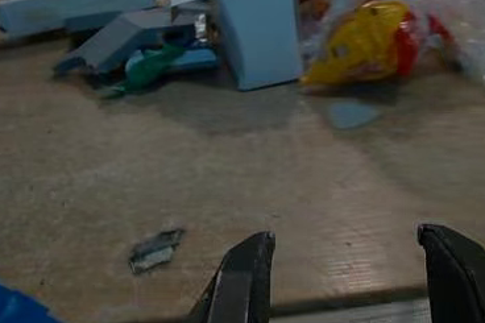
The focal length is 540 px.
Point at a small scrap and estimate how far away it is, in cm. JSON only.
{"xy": [156, 251], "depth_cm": 23.1}
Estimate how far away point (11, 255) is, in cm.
23.2
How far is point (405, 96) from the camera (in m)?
0.339
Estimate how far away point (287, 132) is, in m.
0.312
